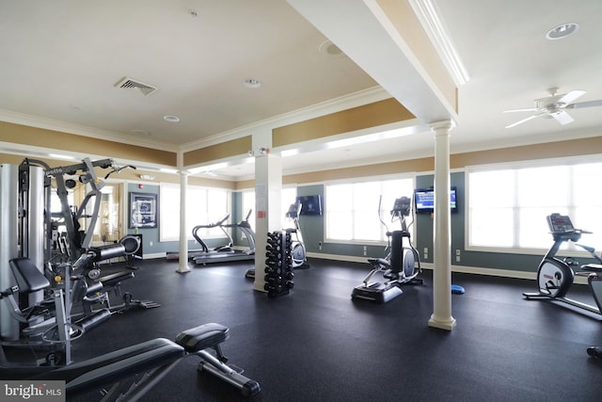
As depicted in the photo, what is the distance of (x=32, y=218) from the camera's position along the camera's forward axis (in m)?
3.21

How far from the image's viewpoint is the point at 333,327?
3.25 meters

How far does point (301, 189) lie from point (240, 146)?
3.85 metres

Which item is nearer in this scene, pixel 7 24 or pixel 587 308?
pixel 7 24

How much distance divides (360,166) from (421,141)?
2.12 meters

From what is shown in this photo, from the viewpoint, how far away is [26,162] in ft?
10.4

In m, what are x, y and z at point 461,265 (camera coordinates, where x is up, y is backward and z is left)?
(-1.41, -6.19, -3.50)

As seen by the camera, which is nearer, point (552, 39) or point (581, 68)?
point (552, 39)

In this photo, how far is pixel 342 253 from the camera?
7.92 m

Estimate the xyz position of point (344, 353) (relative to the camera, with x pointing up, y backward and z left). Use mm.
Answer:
(-1412, -2633, -405)

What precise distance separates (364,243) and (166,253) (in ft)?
18.5

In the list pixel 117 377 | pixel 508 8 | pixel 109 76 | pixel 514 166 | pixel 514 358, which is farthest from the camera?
pixel 514 166

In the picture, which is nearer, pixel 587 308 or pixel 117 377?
pixel 117 377

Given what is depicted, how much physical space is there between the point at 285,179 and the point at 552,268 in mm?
6786

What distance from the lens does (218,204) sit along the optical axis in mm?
10195

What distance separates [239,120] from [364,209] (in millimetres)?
4414

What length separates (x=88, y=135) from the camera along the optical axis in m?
5.12

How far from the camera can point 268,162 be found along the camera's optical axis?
4695 millimetres

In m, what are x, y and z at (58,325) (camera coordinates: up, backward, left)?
(-1.05, -2.39, 2.04)

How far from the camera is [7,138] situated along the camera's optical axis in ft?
14.0

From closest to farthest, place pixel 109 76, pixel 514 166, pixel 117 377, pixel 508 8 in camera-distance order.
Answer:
1. pixel 117 377
2. pixel 508 8
3. pixel 109 76
4. pixel 514 166

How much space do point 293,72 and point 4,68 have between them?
10.0ft

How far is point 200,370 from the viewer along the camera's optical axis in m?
2.32
